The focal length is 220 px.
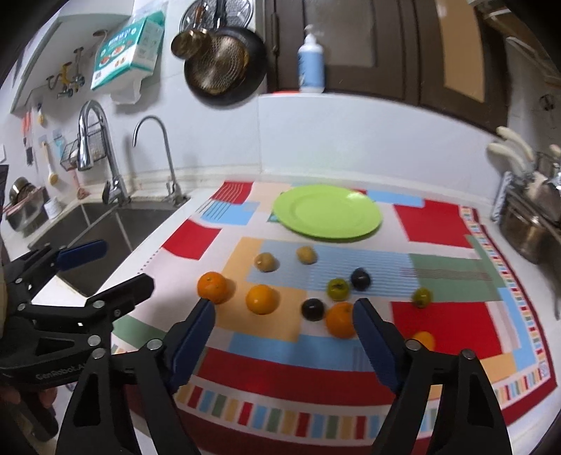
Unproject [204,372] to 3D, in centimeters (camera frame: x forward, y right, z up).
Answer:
(18.1, -8.1, -13.6)

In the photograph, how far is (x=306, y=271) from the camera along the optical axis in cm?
30.5

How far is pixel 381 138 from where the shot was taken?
1.408ft

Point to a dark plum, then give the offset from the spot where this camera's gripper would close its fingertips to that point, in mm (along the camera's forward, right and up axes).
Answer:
(311, 309), offset (99, 30, -39)

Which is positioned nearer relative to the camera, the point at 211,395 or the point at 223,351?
the point at 211,395

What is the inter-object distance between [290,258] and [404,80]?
52.8 centimetres

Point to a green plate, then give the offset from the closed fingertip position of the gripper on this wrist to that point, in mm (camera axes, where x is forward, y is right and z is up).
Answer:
(364,213), offset (285, 163, 92)

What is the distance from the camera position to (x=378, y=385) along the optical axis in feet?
0.540

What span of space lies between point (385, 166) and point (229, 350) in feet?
1.661

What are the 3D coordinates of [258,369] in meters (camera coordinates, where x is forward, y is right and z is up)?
(0.189, -0.025, -0.129)

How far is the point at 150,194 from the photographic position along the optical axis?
59.7 cm

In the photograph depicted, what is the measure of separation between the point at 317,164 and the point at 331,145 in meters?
0.061

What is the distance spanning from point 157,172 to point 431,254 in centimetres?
77.9

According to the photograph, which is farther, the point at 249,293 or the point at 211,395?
the point at 249,293

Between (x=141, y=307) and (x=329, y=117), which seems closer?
(x=141, y=307)

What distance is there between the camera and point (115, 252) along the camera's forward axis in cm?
37.9

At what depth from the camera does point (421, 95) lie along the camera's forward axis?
37.9 centimetres

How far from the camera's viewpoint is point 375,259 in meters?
0.320

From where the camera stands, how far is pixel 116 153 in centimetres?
58.5
